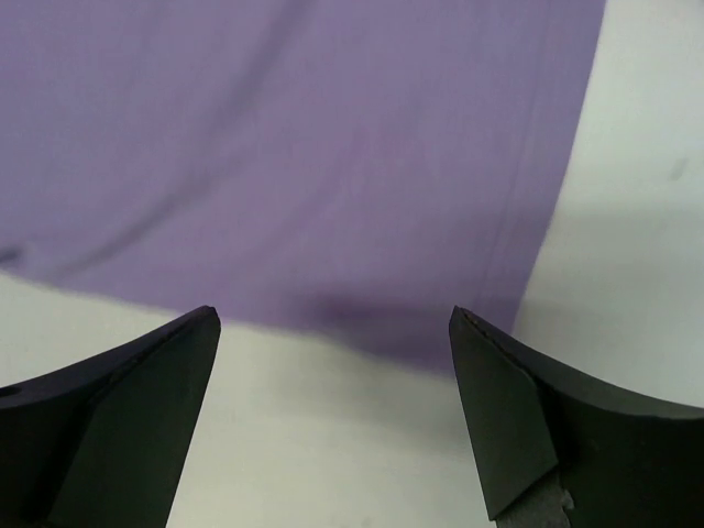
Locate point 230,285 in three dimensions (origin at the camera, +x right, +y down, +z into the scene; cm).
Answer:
(-6.7, 0.8, 23.7)

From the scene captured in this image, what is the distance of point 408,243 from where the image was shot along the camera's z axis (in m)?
0.21

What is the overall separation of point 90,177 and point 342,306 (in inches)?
6.41

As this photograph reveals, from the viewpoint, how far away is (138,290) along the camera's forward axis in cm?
25.4

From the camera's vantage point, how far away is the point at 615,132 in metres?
0.18

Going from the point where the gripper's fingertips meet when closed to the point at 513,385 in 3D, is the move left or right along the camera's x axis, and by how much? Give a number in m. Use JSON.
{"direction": "right", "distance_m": 0.042}

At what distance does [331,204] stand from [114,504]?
0.15 metres

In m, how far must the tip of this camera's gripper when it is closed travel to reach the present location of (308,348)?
0.09

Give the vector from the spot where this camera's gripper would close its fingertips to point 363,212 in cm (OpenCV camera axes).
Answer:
(1.2, -4.5, 6.0)

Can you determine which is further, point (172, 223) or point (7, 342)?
point (7, 342)

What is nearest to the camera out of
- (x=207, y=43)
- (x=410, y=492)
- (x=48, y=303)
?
(x=207, y=43)

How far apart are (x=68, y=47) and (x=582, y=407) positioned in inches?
11.25

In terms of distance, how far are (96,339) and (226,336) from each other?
0.307 feet

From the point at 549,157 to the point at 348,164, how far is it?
3.53 inches

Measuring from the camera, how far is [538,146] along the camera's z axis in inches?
7.25

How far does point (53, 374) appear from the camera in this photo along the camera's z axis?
8.7cm

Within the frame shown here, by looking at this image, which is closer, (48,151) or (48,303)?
(48,151)

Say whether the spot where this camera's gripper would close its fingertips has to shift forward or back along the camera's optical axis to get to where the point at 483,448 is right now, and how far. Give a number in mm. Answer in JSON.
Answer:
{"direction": "back", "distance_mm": 34}

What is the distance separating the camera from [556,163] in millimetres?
184

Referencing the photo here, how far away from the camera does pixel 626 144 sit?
0.577ft

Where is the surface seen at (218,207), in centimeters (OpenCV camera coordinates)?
(-7.1, -3.4, 22.9)

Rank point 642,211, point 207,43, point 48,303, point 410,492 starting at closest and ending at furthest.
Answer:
point 642,211
point 207,43
point 410,492
point 48,303

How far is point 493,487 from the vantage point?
0.353ft

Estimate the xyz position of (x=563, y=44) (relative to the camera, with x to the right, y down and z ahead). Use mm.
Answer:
(86, -92, 174)

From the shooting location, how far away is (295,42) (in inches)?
7.85

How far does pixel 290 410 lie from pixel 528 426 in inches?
7.12

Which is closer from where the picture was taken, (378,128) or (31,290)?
(378,128)
